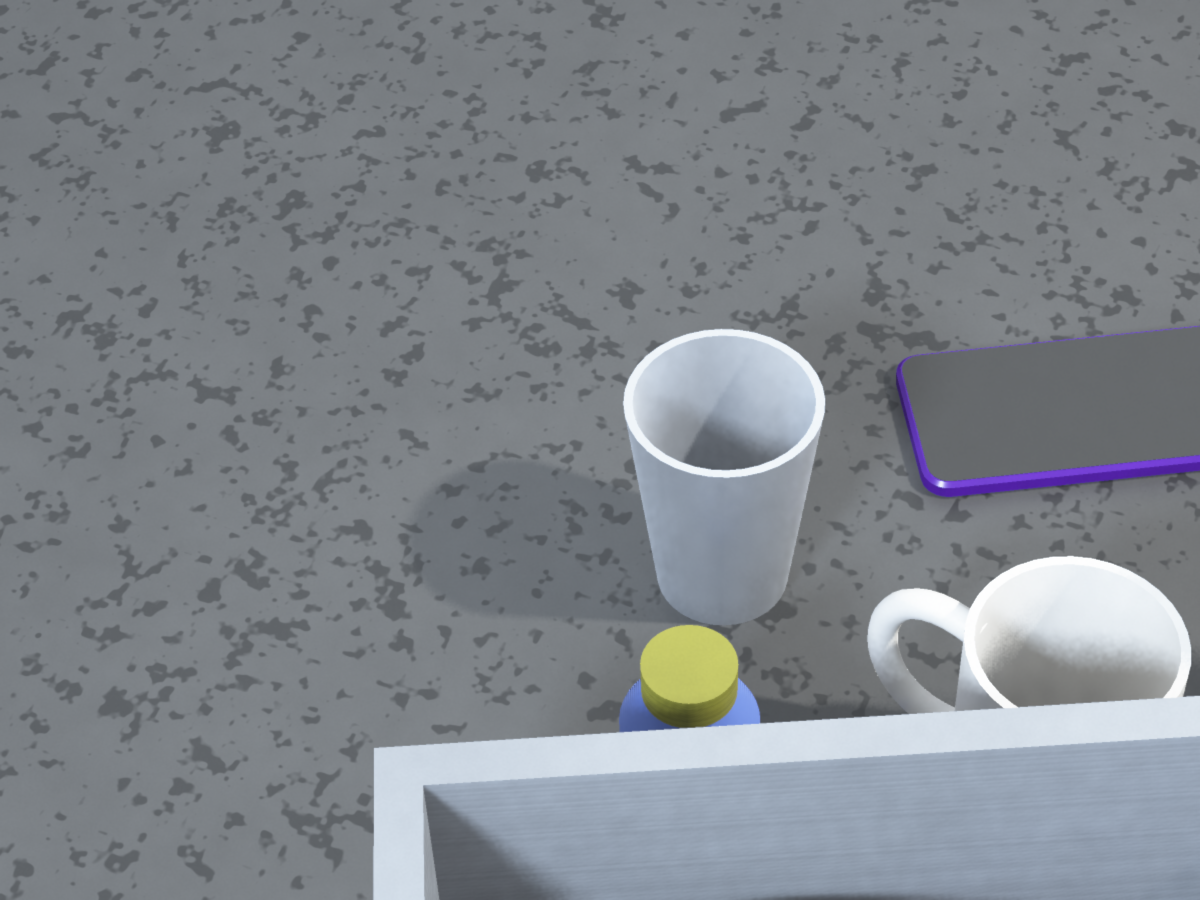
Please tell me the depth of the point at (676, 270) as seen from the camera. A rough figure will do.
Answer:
About 103 centimeters.
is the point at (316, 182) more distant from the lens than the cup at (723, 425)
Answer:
yep
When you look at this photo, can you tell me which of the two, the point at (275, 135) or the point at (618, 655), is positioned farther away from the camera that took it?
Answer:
The point at (275, 135), I'd say.
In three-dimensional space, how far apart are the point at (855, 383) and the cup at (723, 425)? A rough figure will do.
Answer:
That's roughly 10 centimeters.
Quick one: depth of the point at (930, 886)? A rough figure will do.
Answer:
Close to 78 centimeters.
